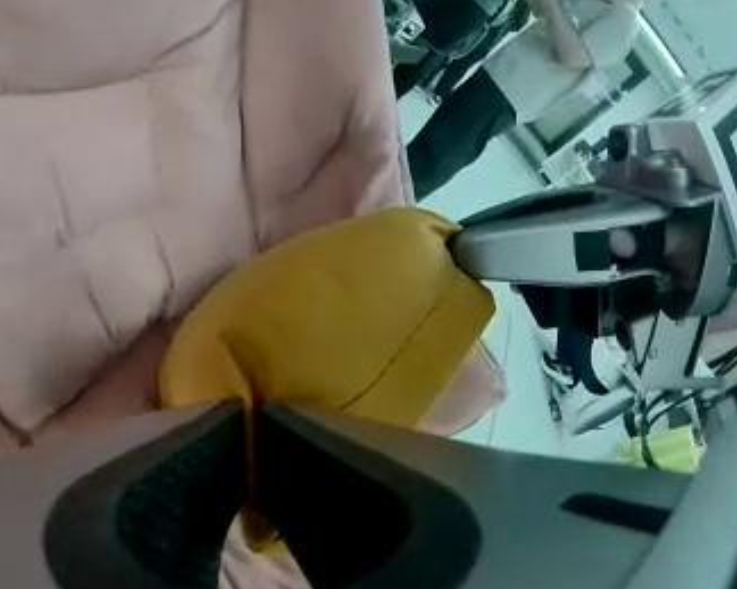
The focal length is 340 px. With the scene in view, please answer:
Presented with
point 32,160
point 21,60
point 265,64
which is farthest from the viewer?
point 265,64

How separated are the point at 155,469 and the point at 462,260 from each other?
0.524 ft

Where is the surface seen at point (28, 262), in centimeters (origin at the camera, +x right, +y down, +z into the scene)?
(-26.4, -1.6, 18.5)

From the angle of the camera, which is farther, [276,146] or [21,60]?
[276,146]

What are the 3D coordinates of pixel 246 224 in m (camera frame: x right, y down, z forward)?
(-0.145, -0.085, 0.396)

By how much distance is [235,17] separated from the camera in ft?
0.827

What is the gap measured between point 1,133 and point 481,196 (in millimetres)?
3060

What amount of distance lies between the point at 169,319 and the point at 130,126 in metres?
0.231

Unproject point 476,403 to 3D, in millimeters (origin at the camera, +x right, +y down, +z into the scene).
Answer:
(146, 145, 479)

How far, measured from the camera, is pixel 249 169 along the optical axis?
0.362m

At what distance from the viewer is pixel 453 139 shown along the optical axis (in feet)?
4.481

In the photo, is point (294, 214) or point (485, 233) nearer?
point (485, 233)

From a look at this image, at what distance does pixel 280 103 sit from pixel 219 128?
0.074m

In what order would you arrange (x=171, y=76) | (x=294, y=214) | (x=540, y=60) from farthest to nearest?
(x=540, y=60)
(x=294, y=214)
(x=171, y=76)

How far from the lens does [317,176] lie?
1.302 feet

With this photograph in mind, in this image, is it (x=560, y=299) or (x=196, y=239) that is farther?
(x=196, y=239)

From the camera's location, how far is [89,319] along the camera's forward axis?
0.260m

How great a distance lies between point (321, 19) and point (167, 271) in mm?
326

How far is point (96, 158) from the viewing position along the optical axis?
21.2 centimetres

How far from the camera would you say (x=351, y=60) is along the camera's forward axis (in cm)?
32.4

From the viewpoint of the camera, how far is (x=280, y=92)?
321 millimetres

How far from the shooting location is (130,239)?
288 millimetres

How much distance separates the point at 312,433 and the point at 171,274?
0.329 m
